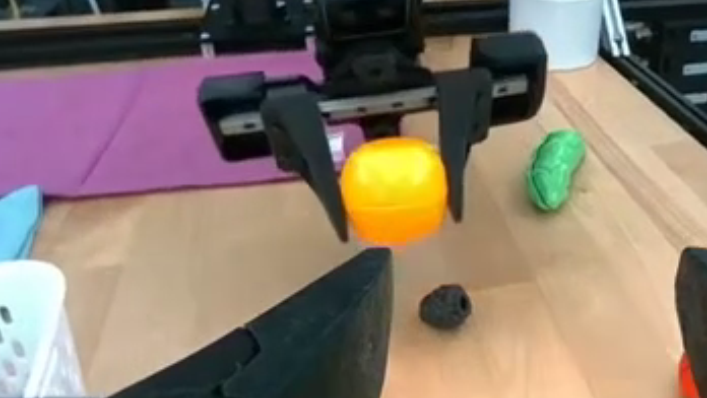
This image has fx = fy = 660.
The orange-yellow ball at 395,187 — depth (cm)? Approx. 31.6 cm.
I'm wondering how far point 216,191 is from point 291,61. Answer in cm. Approx. 24.0 cm.
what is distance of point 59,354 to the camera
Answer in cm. Approx. 26.1 cm.
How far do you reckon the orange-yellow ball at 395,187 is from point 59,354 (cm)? Approx. 14.8 cm.
